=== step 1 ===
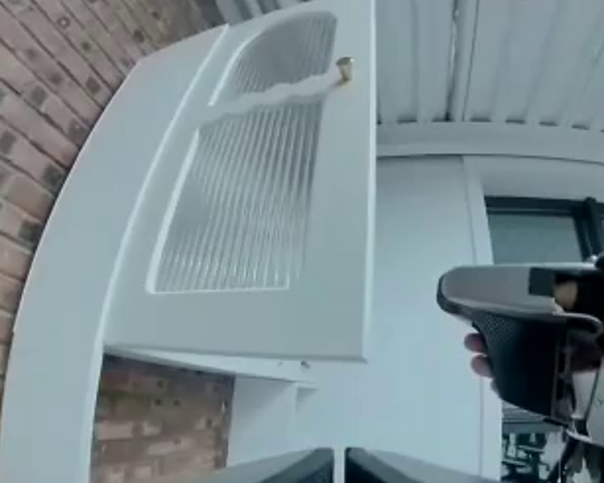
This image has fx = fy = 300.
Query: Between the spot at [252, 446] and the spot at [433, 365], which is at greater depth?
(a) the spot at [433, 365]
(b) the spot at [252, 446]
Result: a
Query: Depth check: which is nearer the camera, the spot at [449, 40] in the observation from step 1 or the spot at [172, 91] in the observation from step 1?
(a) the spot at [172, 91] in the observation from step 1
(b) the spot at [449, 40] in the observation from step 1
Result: a
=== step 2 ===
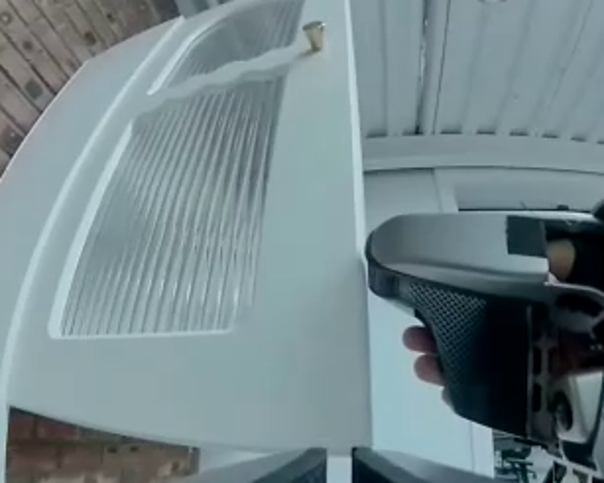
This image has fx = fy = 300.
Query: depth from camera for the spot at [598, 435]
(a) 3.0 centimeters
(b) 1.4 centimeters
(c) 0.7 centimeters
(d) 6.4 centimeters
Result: d
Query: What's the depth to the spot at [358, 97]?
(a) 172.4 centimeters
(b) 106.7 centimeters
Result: a
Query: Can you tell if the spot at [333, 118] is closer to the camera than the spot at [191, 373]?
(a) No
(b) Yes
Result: a
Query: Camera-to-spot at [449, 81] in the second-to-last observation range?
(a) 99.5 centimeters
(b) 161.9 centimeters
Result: b
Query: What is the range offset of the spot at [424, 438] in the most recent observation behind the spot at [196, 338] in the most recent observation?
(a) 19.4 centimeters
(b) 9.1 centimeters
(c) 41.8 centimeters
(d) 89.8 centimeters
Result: d
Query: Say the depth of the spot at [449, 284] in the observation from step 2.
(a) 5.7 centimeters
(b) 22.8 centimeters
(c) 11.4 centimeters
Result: c
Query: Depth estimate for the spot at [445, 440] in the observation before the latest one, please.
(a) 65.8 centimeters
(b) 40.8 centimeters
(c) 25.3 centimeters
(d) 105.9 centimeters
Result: d
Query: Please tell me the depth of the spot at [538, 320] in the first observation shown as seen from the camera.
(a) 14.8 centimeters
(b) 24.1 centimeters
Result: a
